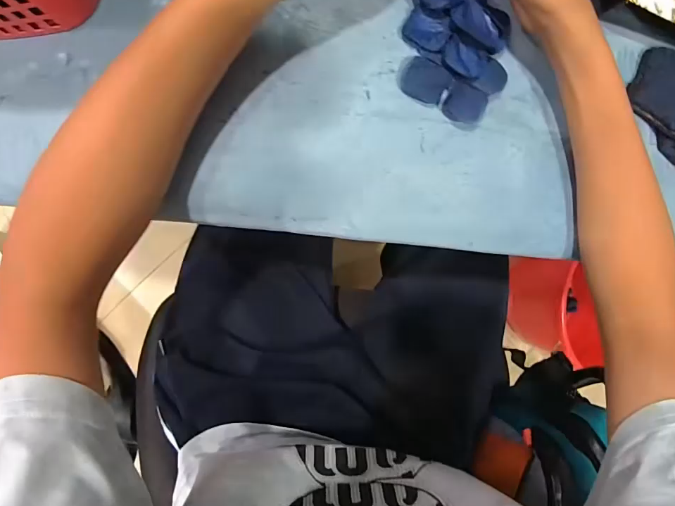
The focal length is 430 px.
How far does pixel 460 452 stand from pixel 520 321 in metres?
0.746

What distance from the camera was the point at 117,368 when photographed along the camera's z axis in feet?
1.460

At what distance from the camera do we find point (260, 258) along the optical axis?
39.4 cm

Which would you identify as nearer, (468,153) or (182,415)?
(468,153)

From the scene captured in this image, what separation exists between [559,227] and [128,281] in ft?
2.991

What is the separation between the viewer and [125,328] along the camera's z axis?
2.925ft

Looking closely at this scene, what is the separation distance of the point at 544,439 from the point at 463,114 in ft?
1.017

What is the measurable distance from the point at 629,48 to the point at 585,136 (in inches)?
5.47

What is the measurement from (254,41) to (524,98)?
0.171 meters

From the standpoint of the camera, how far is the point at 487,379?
43.6 centimetres

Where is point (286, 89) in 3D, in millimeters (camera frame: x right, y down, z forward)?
(-29, -88, 221)

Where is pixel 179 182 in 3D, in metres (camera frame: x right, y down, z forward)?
(-0.082, -0.036, 0.211)

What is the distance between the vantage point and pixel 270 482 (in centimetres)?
25.1

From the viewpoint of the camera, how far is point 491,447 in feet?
1.329

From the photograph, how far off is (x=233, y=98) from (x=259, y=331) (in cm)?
21.7

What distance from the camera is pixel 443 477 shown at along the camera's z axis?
0.823ft

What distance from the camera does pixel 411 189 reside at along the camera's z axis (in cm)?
24.1

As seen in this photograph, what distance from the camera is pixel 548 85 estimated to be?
25.1cm

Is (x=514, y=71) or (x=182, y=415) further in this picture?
(x=182, y=415)

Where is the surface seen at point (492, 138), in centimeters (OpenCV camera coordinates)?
(9.3, -6.9, 24.3)
